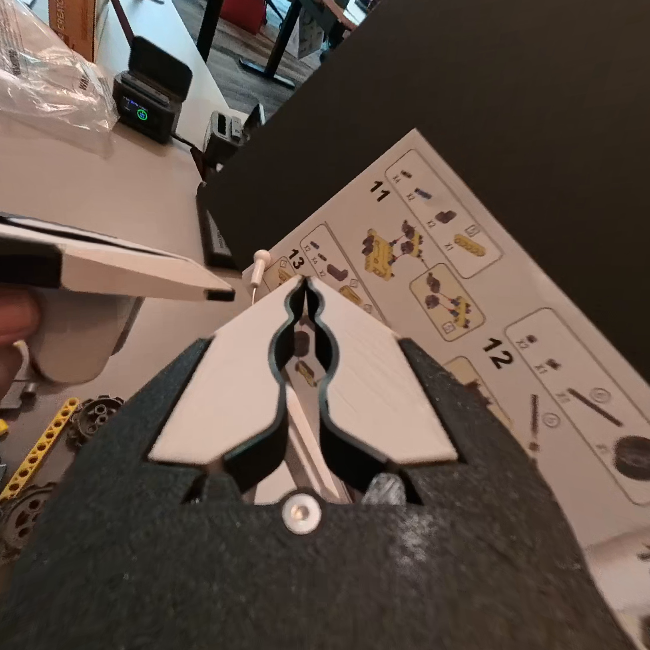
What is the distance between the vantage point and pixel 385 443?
0.228ft

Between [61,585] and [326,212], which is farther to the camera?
[326,212]

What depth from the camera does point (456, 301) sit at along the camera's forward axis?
14.2cm

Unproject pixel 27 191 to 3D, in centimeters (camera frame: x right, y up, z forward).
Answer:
(-28.9, 13.0, 29.4)

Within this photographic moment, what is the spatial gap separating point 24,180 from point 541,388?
0.45 m

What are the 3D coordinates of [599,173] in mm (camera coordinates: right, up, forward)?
(102, 57, 122)

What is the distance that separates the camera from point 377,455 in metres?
0.07

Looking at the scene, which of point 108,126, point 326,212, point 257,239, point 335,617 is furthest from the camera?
point 108,126

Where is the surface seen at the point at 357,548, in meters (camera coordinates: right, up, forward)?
(0.005, -0.033, 0.050)

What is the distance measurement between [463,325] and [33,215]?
0.38 m

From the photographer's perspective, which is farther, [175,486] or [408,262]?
[408,262]

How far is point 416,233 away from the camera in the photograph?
0.500 feet

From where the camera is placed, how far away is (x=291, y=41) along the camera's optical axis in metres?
3.08

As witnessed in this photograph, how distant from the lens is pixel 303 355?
0.571 feet

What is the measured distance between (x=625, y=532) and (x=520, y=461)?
0.09 meters

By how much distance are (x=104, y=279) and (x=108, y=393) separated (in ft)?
0.59

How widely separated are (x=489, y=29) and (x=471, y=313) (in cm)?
12.8

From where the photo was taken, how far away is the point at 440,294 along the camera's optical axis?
0.478 feet

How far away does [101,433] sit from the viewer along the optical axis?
0.07 metres

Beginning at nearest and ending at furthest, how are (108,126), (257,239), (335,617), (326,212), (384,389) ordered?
1. (335,617)
2. (384,389)
3. (326,212)
4. (257,239)
5. (108,126)

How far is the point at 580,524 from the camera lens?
0.12 meters

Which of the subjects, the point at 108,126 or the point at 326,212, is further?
the point at 108,126

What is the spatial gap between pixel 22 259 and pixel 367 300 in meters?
0.13
